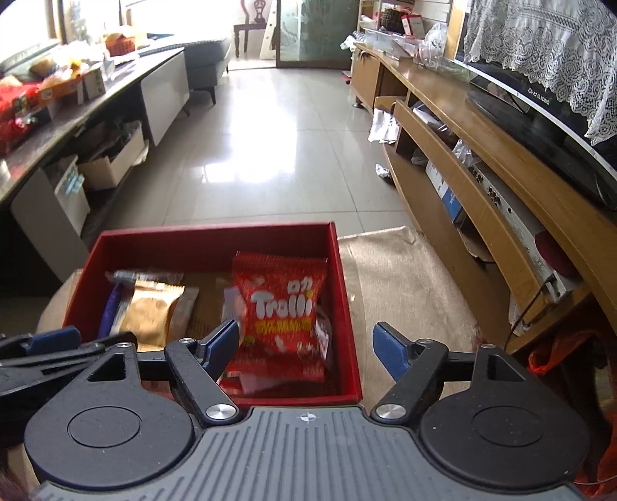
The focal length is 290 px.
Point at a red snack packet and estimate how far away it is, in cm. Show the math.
Location: (279, 289)
Edge pixels: (275, 377), (281, 256)
Span in the image = √((281 − 275)² + (377 − 256)²) = 121 px
True span ≈ 9.8 cm
Distance from the camera = focal length × true span / span in the image = 290 × 9.8 / 121 = 23.5 cm
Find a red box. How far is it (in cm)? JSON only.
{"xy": [198, 249], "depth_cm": 30.3}
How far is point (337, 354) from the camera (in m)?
0.242
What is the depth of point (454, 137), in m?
0.595
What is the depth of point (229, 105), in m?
1.400
